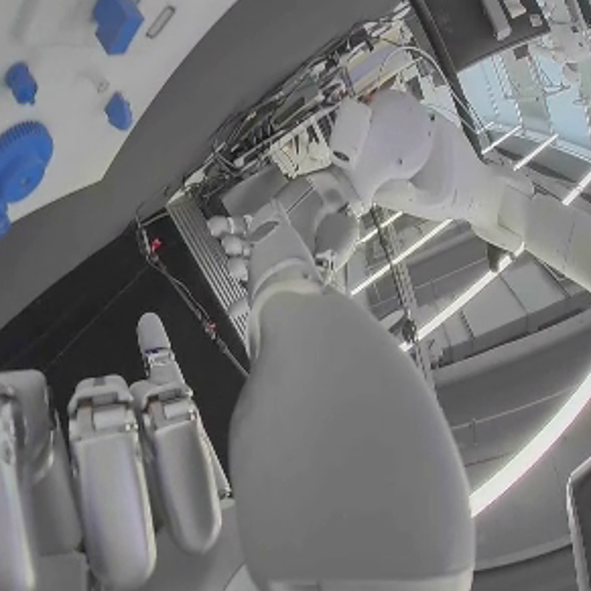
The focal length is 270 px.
**Question:** Order point (350, 72) and the gear at (13, 169) by distance to the camera: which is closest?
**Answer:** It's the gear at (13, 169).

**Question:** How far would I have to move to get from the gear at (13, 169) to point (94, 342) in a straight line?
**Answer:** 0.746 m

**Question:** Give me the range from the camera to point (271, 57).
**Answer:** It's about 0.380 m away.

**Question:** Camera-to-point (161, 133) range?
**Answer:** It's 0.331 m away.

